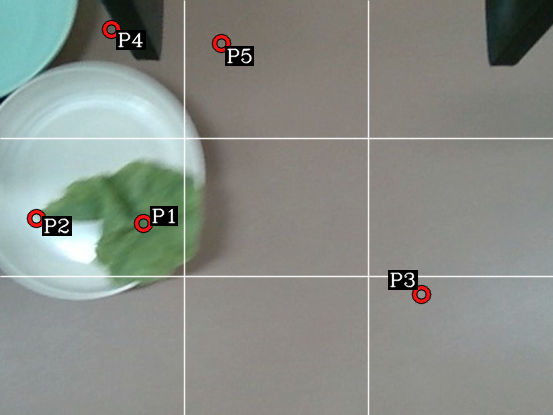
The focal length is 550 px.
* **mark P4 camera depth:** 50.7 centimetres
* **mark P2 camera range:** 48.2 centimetres
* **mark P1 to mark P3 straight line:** 24.2 centimetres
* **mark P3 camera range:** 46.4 centimetres
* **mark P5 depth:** 50.1 centimetres
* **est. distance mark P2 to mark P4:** 18.1 centimetres
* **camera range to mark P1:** 46.5 centimetres
